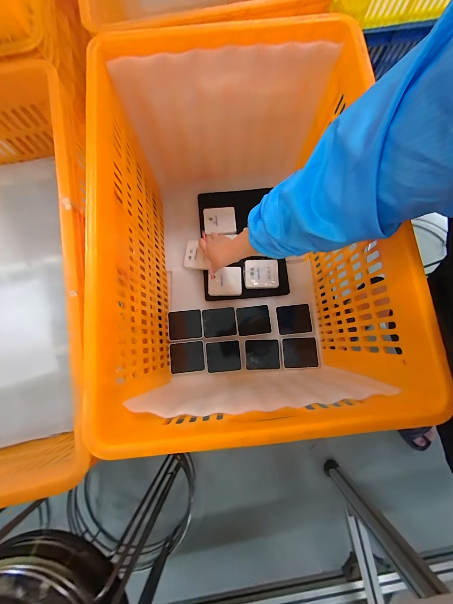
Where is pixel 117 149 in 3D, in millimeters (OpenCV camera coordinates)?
(-206, -290, 450)

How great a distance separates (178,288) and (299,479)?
76.4 cm

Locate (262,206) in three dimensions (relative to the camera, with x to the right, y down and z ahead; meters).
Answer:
(0.063, -0.168, 0.418)

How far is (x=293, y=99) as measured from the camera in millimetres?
525

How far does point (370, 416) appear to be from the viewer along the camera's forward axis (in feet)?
1.00

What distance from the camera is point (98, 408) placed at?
13.20 inches

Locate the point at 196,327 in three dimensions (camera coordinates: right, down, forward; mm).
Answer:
(-85, 69, 681)

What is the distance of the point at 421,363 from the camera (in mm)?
330

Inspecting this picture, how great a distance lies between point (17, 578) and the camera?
0.33 meters

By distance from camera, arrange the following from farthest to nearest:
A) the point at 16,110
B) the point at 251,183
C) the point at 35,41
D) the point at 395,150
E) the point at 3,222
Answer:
the point at 251,183 > the point at 3,222 > the point at 16,110 > the point at 35,41 > the point at 395,150

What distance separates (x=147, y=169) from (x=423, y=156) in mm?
644

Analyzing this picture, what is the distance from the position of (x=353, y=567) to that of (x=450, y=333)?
28.74 inches

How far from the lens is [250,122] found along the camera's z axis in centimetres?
57.7

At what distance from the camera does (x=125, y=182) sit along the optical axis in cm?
47.8

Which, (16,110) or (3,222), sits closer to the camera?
(16,110)

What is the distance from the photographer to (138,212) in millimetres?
537

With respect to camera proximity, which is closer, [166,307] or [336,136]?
[336,136]

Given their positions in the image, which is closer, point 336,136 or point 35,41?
point 336,136

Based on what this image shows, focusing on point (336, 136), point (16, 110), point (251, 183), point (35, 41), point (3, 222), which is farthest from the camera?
point (251, 183)

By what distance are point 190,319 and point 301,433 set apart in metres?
0.45

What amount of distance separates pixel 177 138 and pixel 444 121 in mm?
578

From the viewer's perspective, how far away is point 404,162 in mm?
207

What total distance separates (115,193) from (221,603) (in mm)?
1032
